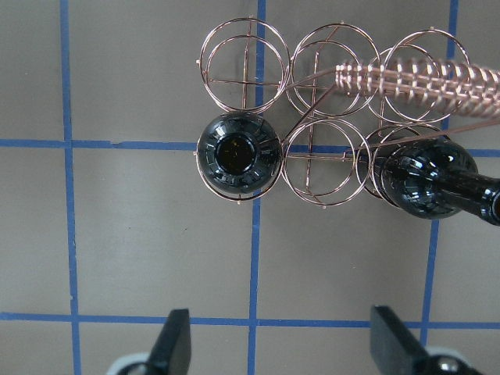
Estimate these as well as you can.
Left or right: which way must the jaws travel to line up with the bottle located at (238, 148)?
left
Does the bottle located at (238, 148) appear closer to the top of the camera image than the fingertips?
yes
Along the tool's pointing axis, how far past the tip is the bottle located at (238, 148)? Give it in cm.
about 5.9 centimeters
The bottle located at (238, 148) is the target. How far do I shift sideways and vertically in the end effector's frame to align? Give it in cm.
left by 2.0 centimeters, then up by 7.6 centimeters
